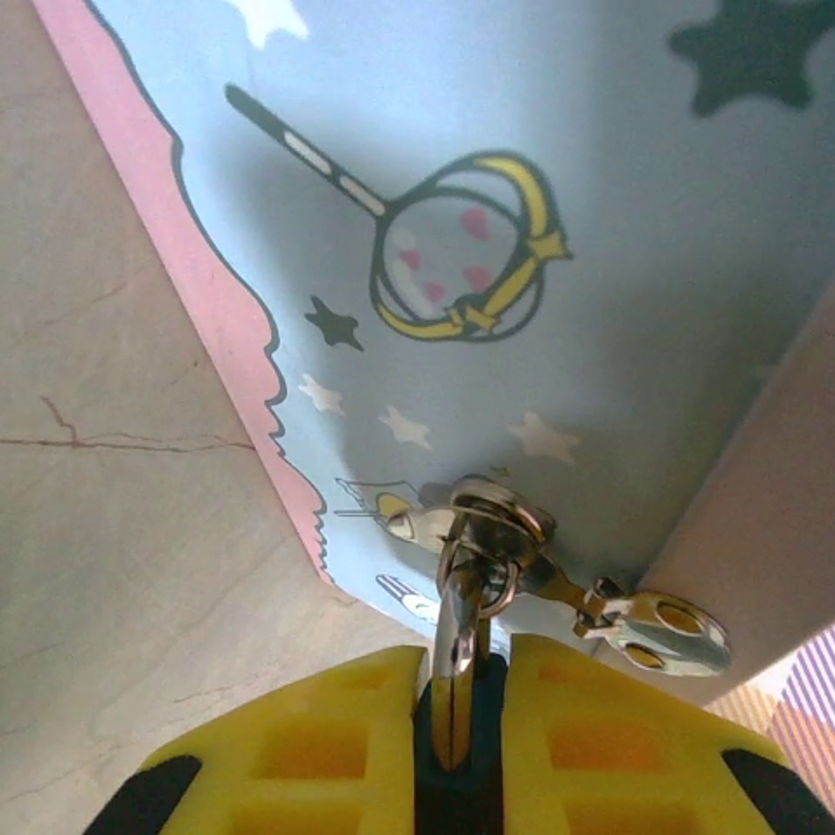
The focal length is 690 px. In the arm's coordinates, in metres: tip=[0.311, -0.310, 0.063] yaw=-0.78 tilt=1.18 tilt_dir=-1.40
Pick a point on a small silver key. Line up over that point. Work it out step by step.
Small silver key: pixel (456, 670)
Going straight down, the gripper lands at: (197, 544)
Offset right in the picture ≈ -0.003 m
Offset up in the picture ≈ 0.023 m (measured parallel to the ground, though from here the point appears below the landing spot)
Picture right, in the arm's axes = (cos(yaw), sin(yaw)) = (cos(-0.78), sin(-0.78)) = (0.711, -0.703)
Picture up, in the arm's axes = (-sin(yaw), cos(yaw)) = (0.703, 0.711)
Move = offset right · picture right + offset up · picture up = -0.003 · (0.711, -0.703) + 0.023 · (0.703, 0.711) = (0.014, 0.018) m
Goal = tip + move = (0.311, -0.310) + (0.014, 0.018) = (0.325, -0.292) m
Length of the move = √(0.014² + 0.018²) = 0.023 m
Lined up to begin with (within 0.02 m)? 0.023 ≥ 0.02, so no
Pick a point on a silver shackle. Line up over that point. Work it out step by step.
Silver shackle: pixel (460, 628)
Going straight down, the gripper lands at: (197, 544)
Offset right in the picture ≈ 0.002 m
Offset up in the picture ≈ 0.024 m (measured parallel to the ground, though from here the point appears below the landing spot)
Picture right, in the arm's axes = (cos(yaw), sin(yaw)) = (cos(-0.78), sin(-0.78)) = (0.711, -0.703)
Picture up, in the arm's axes = (-sin(yaw), cos(yaw)) = (0.703, 0.711)
Move = offset right · picture right + offset up · picture up = 0.002 · (0.711, -0.703) + 0.024 · (0.703, 0.711) = (0.018, 0.016) m
Goal = tip + move = (0.311, -0.310) + (0.018, 0.016) = (0.329, -0.294) m
Length of the move = √(0.018² + 0.016²) = 0.024 m
Lined up to begin with (within 0.02 m)? 0.024 ≥ 0.02, so no
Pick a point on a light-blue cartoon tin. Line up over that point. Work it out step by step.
Light-blue cartoon tin: pixel (599, 209)
Going straight down, the gripper lands at: (197, 544)
Offset right in the picture ≈ 0.019 m
Offset up in the picture ≈ 0.068 m
Picture right, in the arm's axes = (cos(yaw), sin(yaw)) = (cos(-0.78), sin(-0.78)) = (0.711, -0.703)
Picture up, in the arm's axes = (-sin(yaw), cos(yaw)) = (0.703, 0.711)
Move = offset right · picture right + offset up · picture up = 0.019 · (0.711, -0.703) + 0.068 · (0.703, 0.711) = (0.061, 0.035) m
Goal = tip + move = (0.311, -0.310) + (0.061, 0.035) = (0.372, -0.275) m
Length of the move = √(0.061² + 0.035²) = 0.070 m
Lined up to begin with (within 0.02 m)? 0.070 ≥ 0.02, so no
